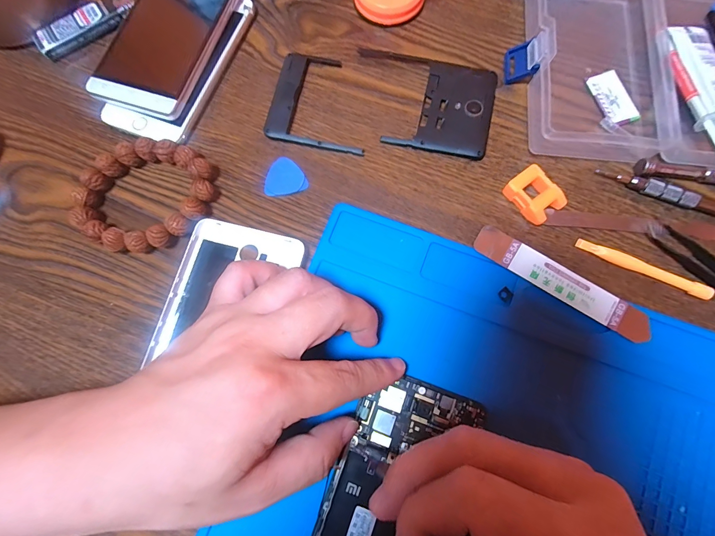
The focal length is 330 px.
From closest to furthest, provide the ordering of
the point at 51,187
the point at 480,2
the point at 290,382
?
1. the point at 290,382
2. the point at 51,187
3. the point at 480,2

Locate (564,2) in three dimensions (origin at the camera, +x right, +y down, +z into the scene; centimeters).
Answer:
(16.4, -21.0, 26.7)

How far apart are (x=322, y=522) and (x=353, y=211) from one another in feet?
0.61

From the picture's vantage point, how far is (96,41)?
273mm

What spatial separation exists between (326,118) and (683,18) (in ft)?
0.92

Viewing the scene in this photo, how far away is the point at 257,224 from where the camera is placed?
23.3 centimetres

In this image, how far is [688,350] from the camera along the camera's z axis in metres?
0.20

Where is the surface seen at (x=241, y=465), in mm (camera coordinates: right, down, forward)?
(-48, 82, 137)

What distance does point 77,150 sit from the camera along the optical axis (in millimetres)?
252

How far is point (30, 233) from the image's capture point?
9.32 inches

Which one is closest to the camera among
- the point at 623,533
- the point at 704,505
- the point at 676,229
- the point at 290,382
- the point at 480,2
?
the point at 623,533

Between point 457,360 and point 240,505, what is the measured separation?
137 mm

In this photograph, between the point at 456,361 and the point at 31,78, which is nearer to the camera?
the point at 456,361

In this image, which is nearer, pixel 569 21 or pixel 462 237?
pixel 462 237

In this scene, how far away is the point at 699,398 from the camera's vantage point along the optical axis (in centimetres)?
19.4

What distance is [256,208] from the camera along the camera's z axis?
0.23m

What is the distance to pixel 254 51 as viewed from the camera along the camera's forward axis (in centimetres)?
26.3

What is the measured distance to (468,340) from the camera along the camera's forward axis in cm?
20.9

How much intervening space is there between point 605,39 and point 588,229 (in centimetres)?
15.9

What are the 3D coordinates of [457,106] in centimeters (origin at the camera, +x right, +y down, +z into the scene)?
(7.2, -11.5, 24.1)

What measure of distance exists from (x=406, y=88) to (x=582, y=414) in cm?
24.8

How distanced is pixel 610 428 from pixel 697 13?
1.029 feet

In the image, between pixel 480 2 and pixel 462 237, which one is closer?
pixel 462 237
